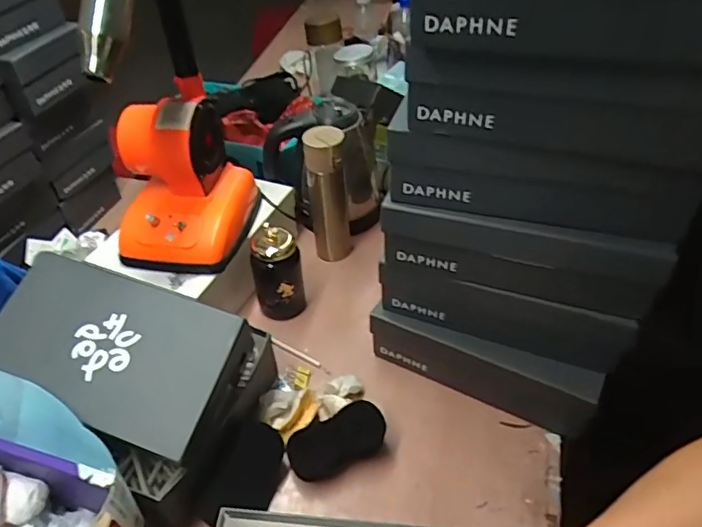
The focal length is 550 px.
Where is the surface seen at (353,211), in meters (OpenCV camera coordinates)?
(0.003, -0.102, 1.068)

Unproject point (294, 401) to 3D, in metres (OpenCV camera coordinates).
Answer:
(-0.077, 0.188, 0.741)

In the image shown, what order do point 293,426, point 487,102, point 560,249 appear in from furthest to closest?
point 293,426, point 560,249, point 487,102

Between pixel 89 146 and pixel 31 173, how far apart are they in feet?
0.58

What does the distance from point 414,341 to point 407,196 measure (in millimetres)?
225

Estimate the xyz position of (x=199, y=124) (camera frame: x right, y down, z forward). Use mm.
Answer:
(-217, -198, 769)

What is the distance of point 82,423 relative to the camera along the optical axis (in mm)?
574

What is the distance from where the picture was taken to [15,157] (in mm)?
844

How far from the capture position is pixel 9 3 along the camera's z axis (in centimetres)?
77.2

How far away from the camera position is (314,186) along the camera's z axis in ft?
2.89

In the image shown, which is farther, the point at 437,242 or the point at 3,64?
the point at 3,64

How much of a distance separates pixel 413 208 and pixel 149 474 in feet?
1.51

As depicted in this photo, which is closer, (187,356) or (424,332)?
(187,356)

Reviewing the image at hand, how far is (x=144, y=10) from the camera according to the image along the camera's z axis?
723mm

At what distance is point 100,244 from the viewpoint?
0.95 metres

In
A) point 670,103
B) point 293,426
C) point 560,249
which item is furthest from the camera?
point 293,426

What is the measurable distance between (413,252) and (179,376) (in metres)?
0.31

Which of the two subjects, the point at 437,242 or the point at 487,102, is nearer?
the point at 487,102

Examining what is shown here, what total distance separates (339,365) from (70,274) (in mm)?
389

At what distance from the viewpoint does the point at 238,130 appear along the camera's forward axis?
1.02 meters

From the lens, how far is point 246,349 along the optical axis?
0.71 meters

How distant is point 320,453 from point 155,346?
247mm

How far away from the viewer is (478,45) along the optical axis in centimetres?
46.1
